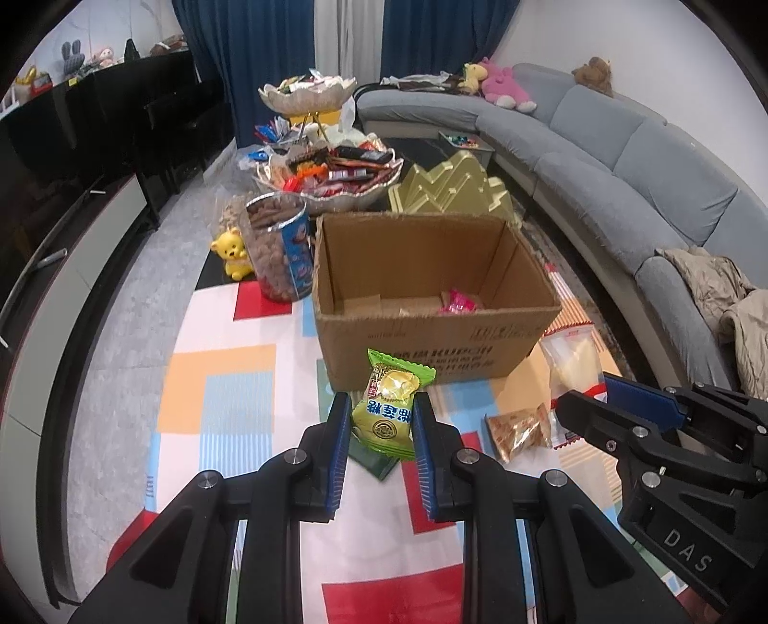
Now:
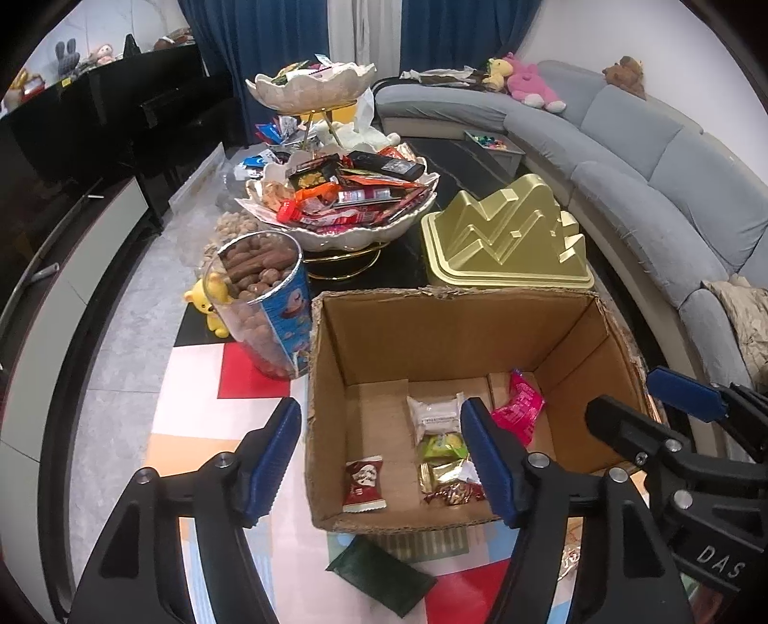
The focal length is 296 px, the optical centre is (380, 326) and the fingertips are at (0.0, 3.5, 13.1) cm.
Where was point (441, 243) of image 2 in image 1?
[401, 201]
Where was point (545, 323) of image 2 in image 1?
[472, 243]
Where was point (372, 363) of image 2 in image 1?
[354, 278]
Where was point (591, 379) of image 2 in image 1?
[513, 286]
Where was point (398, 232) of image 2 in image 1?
[371, 198]
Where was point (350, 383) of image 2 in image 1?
[337, 298]
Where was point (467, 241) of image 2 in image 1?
[417, 196]
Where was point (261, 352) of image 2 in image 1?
[271, 278]
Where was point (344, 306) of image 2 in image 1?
[335, 224]
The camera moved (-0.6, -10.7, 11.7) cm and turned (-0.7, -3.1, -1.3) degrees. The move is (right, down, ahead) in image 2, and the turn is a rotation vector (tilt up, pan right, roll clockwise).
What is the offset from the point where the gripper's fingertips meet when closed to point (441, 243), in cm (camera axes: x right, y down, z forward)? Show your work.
In image 1: (401, 201)
Lens distortion: too large to triangulate
Estimated depth ≈ 30.0 cm
Right of the camera ≈ 6.5 cm
Down from the camera ≈ -8.8 cm
Offset = (right, down, depth) − fingertips = (6.5, -8.8, 30.0) − (0.0, 3.5, 13.1) = (6.5, -12.3, 16.9) cm
Between the fingers? no
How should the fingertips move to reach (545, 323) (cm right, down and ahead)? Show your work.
In image 1: (472, 243)
Lens distortion: too large to triangulate
Estimated depth ≈ 23.5 cm
Right of the camera ≈ 14.7 cm
Down from the camera ≈ -0.3 cm
Offset = (right, down, depth) − fingertips = (14.7, -0.3, 23.5) − (0.0, 3.5, 13.1) = (14.7, -3.8, 10.4) cm
Between the fingers? no
